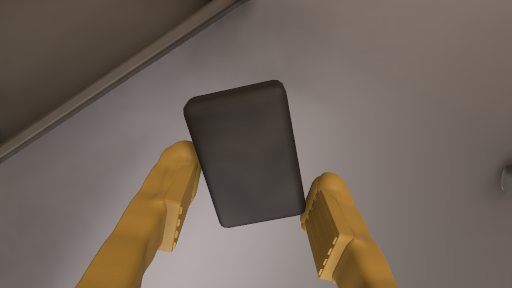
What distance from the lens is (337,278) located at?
0.103 metres

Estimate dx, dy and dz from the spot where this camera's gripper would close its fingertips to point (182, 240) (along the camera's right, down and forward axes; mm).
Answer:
(-66, 69, 134)

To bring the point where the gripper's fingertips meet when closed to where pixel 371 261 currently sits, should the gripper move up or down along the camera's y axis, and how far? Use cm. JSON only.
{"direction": "down", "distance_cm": 1.8}

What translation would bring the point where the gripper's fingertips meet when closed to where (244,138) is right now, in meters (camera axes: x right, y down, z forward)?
(-0.003, -0.022, -0.022)

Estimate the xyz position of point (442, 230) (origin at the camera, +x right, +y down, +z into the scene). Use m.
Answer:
(0.170, 0.079, 0.267)

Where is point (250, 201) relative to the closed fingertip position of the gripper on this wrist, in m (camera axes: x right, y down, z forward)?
(-0.001, 0.005, -0.010)

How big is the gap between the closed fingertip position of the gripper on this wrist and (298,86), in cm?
10.3

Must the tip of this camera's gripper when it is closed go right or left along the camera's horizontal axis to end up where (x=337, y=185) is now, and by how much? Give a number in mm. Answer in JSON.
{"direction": "right", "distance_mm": 36}

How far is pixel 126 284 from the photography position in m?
0.067

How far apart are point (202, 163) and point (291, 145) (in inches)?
1.42

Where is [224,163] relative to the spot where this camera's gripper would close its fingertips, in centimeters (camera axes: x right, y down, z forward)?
(-1.2, -1.2, -1.8)

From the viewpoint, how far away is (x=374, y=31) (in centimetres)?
19.7

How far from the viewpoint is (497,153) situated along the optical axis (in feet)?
0.773

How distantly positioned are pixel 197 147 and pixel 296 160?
0.040m

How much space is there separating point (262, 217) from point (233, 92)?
5.6 centimetres

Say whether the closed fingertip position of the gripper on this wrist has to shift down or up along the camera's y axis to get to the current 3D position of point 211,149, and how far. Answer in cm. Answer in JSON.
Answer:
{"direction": "up", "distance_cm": 1.7}

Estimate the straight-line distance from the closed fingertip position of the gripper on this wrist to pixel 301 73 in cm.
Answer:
10.6

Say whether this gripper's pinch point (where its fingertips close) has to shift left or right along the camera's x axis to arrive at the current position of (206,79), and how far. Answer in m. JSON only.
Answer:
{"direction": "left", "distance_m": 0.034}

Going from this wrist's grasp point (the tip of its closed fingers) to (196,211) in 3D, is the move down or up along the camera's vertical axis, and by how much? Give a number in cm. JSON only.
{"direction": "down", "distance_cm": 3.9}

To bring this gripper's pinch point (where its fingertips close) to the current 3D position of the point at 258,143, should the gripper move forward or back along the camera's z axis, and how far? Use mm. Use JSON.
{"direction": "back", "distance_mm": 21}
